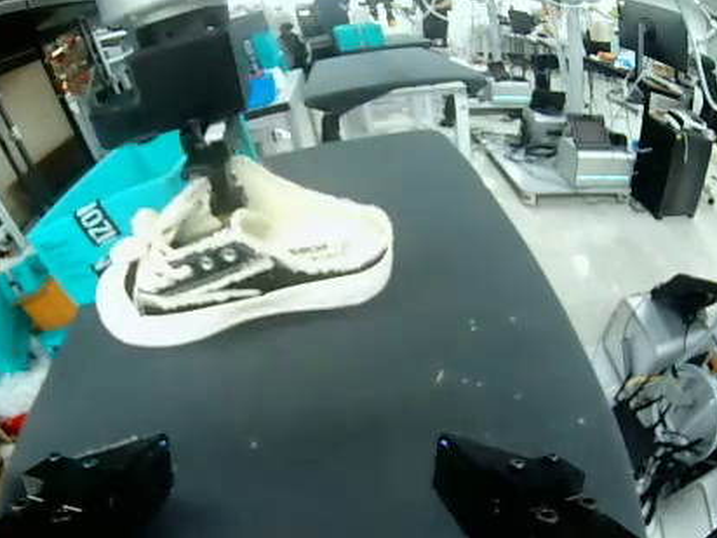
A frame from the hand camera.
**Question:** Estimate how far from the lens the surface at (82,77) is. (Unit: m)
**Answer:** 2.53 m.

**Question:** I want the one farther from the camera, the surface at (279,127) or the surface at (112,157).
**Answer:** The surface at (279,127).

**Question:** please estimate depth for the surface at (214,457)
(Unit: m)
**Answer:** 0.28 m.

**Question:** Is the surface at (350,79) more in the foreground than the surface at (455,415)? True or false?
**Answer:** False.

